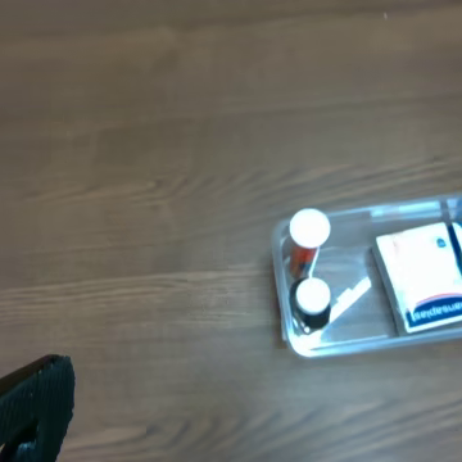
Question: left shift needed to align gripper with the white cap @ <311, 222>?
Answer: Nope

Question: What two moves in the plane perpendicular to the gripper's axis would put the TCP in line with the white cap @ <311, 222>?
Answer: It's 3.4 centimeters right and 7.9 centimeters down.

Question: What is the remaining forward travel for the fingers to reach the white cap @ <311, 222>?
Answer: 25.6 centimeters in the pointing direction.

